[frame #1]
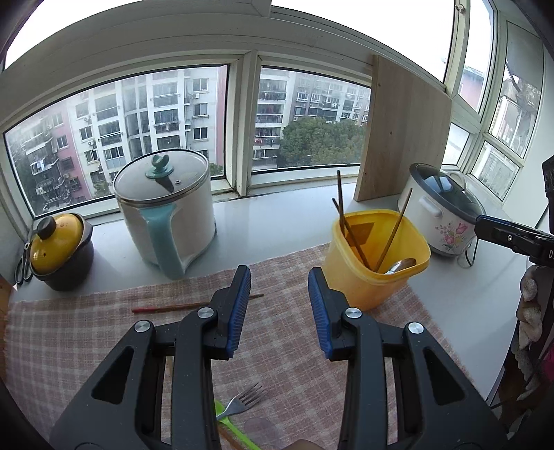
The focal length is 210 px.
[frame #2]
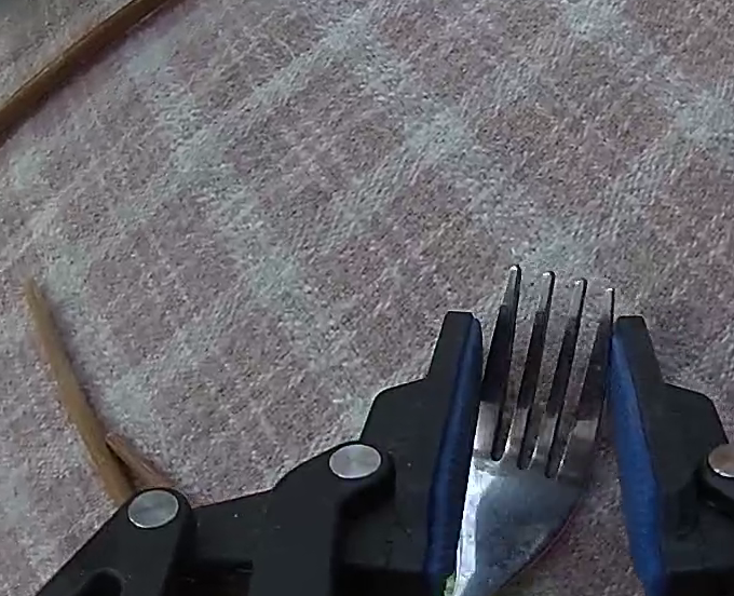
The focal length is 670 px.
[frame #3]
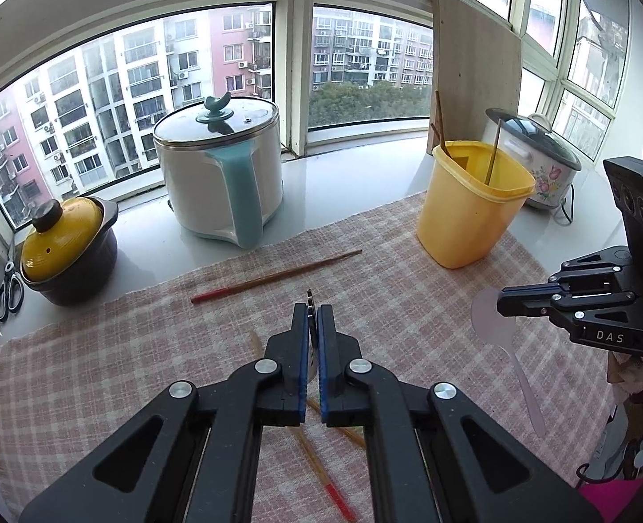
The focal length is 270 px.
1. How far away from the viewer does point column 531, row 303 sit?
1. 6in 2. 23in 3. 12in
1. 6in
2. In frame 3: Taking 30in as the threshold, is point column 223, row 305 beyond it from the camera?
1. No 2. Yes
1. No
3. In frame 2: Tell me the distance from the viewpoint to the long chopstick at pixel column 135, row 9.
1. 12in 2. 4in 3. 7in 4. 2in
3. 7in
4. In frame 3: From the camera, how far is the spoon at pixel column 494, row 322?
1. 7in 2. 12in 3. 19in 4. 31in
1. 7in
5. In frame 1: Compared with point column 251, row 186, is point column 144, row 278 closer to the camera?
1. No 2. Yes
2. Yes
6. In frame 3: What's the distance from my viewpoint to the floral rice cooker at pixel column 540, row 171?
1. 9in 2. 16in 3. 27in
2. 16in
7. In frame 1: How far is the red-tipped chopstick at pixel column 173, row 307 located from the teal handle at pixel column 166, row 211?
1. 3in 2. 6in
2. 6in
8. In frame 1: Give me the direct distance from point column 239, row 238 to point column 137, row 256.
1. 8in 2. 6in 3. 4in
1. 8in
